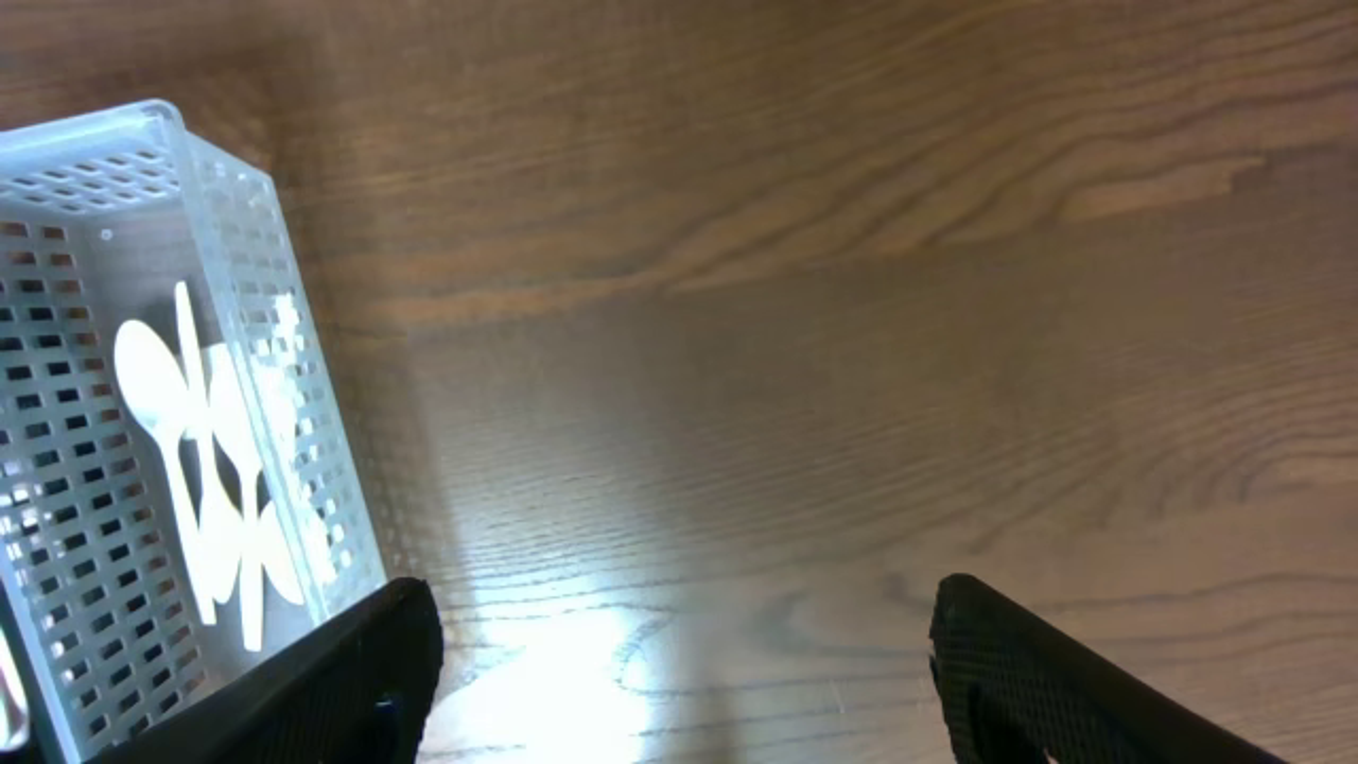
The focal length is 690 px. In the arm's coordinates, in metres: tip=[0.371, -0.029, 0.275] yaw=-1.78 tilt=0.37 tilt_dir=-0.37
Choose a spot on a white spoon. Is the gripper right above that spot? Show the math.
White spoon: at (228, 436)
Spot straight below the gripper: (643, 410)
Offset right in the image ~ -0.217 m
Offset up in the image ~ -0.012 m
Image right, in the arm's axes = (cos(yaw), sin(yaw)) = (cos(-1.78), sin(-1.78)) = (-0.208, -0.978)
Image up, in the arm's axes = (-sin(yaw), cos(yaw)) = (0.978, -0.208)
Move = offset right * image right + offset up * image up = -0.217 * (-0.208, -0.978) + (-0.012) * (0.978, -0.208) = (0.033, 0.215) m
New position = tip + move = (0.371, -0.029) + (0.033, 0.215) = (0.404, 0.186) m
Distance to move = sqrt(0.033**2 + 0.215**2) = 0.218 m
Lined up (within 0.02 m)? 0.218 >= 0.02, so no
